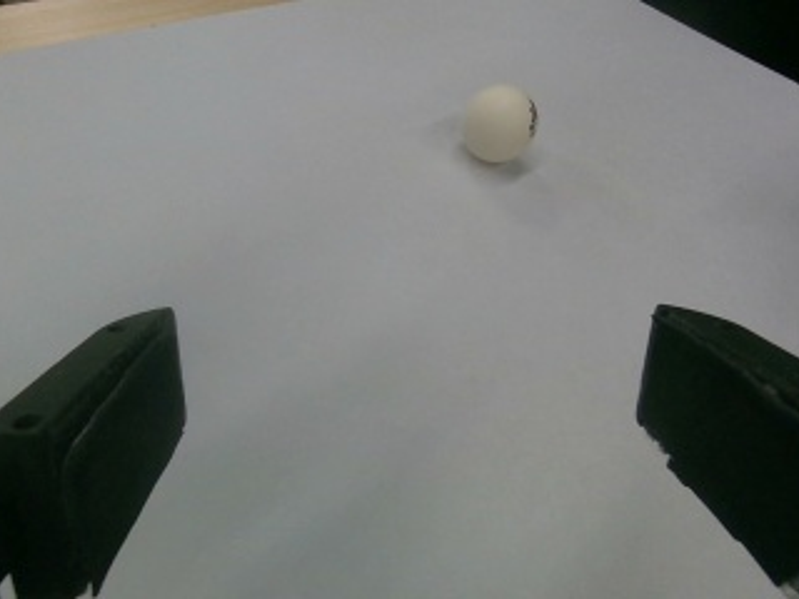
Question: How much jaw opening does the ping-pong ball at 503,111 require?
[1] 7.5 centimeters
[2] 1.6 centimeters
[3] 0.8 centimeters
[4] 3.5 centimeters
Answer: 4

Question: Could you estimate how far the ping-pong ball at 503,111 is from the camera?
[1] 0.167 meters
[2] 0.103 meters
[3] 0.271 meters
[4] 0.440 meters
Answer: 3

